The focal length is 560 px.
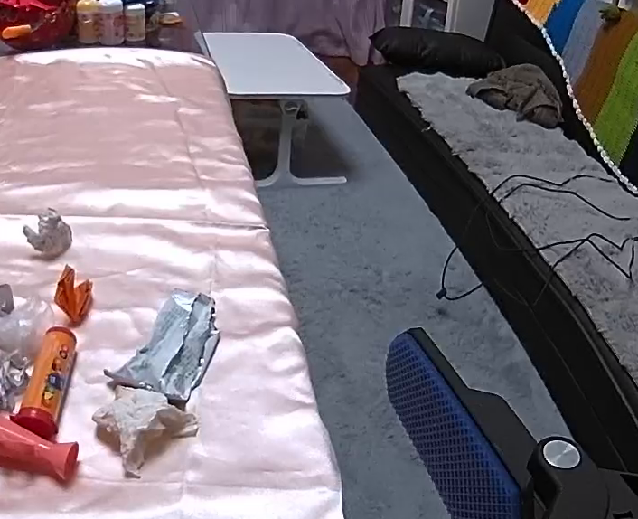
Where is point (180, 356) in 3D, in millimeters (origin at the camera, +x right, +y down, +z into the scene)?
(-108, 79, 433)

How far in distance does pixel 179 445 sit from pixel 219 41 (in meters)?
1.568

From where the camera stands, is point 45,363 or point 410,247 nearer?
point 45,363

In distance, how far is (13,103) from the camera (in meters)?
0.826

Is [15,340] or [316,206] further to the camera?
[316,206]

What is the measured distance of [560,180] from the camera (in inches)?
49.76

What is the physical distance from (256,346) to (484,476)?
40.5 cm

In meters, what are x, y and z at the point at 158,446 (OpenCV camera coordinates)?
(-0.110, 0.140, 0.383)

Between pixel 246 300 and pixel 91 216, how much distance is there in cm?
21.8

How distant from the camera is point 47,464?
0.334 metres

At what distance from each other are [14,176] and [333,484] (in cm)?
54.9

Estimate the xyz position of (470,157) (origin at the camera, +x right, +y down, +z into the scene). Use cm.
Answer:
(38.4, -23.6, 133.6)

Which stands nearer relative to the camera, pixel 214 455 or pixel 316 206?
pixel 214 455

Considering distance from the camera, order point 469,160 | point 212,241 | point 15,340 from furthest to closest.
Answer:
point 469,160, point 212,241, point 15,340

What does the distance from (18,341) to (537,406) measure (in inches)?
35.86

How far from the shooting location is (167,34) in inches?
51.22

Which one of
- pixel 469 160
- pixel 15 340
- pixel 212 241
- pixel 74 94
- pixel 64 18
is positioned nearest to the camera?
pixel 15 340

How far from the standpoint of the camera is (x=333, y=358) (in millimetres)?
1028

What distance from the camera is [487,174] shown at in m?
1.283

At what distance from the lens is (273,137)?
159.0 cm

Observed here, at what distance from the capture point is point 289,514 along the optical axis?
13.96 inches

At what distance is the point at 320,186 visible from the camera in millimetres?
1534

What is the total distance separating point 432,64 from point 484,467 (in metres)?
1.911
